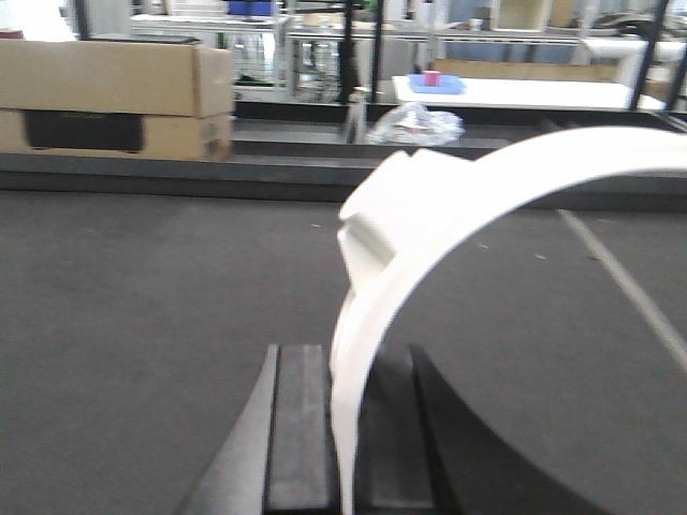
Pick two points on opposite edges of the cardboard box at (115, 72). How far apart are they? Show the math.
True size ≈ 12.8 cm
Edges: (114, 111), (117, 43)
Size in pixels = √((117 - 114)² + (111 - 43)²) = 68 px
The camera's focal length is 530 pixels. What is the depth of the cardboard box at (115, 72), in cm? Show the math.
Depth = focal length × true size / size in pixels = 530 × 12.8 / 68 = 99.8 cm
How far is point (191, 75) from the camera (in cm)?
100.3
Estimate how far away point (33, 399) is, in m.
0.580
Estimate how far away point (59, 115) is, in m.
1.039
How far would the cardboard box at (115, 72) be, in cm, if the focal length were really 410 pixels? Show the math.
Depth = focal length × true size / size in pixels = 410 × 12.8 / 68 = 77.2 cm
